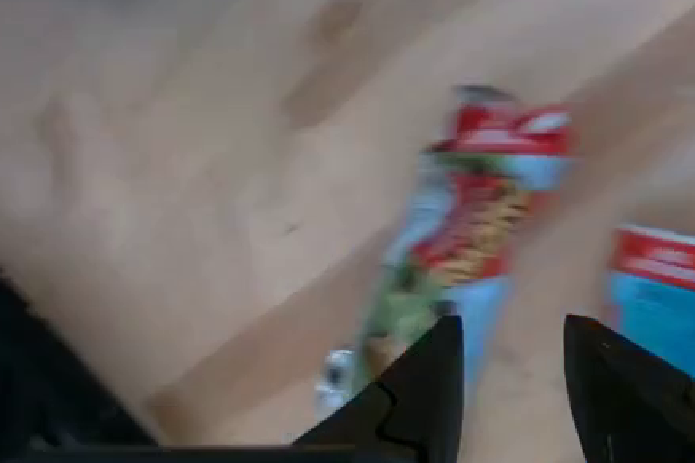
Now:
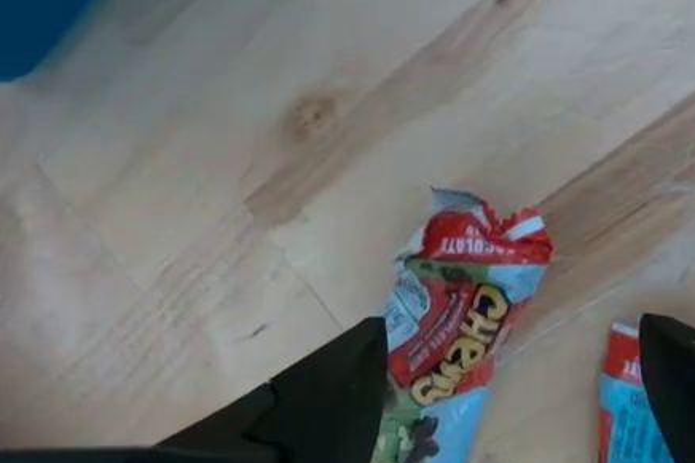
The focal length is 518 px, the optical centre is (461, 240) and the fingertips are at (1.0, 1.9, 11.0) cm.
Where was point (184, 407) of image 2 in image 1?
[225, 301]
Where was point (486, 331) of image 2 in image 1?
[509, 218]
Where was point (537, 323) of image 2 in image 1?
[557, 211]
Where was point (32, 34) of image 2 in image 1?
out of view
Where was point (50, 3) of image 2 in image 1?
out of view
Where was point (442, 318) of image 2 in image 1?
[467, 208]
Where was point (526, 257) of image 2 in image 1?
[547, 150]
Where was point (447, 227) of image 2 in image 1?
[472, 121]
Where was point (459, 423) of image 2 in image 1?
[481, 308]
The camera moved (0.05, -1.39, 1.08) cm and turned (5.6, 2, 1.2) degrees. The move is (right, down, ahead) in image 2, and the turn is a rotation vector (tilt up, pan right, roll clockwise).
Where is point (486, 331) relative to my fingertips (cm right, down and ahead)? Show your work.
Match in image 1: (509, 218)
Lens distortion: small
With the camera's turn undone = (509, 218) rotated by (-5.6, -2, -1.2) degrees = (491, 268)
Shift in y = 268 - 331 = -63 px
Pixels from centre = 268 - 240 = 28 px
Depth = (focal length · move down - pixels from centre · move ahead) / shift = (518 · (-1.39) - 28 · 1.08) / (-63) = (-720.02 - 30.24) / (-63) = -750.26 / (-63) = 11.9 cm
Right of the camera = (x - centre x) · depth / focal length = (486 - 461) · 11.9 / 518 = 0.6 cm
Down from the camera = (y - centre y) · depth / focal length = (331 - 240) · 11.9 / 518 = 2.1 cm
Offset = (right, down, depth) - fingertips = (0.6, 2.1, 11.9) - (1.0, 1.9, 11.0) = (-0.4, 0.2, 0.9) cm
Between the fingers? maybe
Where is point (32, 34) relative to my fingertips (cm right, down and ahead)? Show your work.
Match in image 1: out of view, so can't triangulate
Depth by eye ≈ 13.1 cm
Right of the camera ≈ -11.0 cm
Down from the camera ≈ -5.3 cm
Offset = (right, down, depth) - fingertips = (-11.0, -5.3, 13.1) - (1.0, 1.9, 11.0) = (-12.0, -7.2, 2.1) cm
Between the fingers? no
